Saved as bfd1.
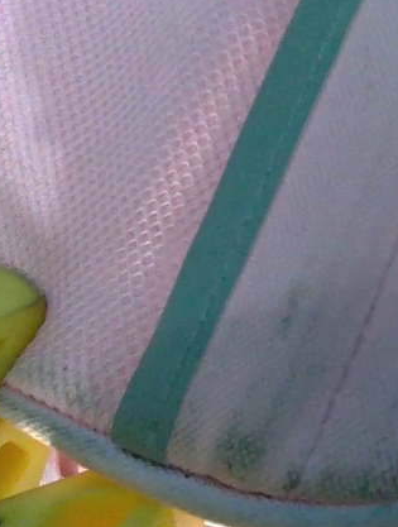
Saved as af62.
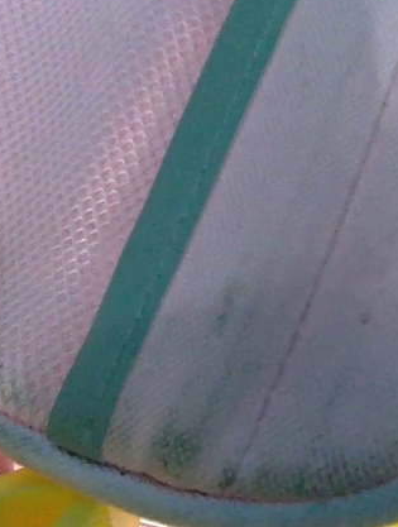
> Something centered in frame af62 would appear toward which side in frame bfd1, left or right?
Right
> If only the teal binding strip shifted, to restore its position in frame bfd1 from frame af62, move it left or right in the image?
Right
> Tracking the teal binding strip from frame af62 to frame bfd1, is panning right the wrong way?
No
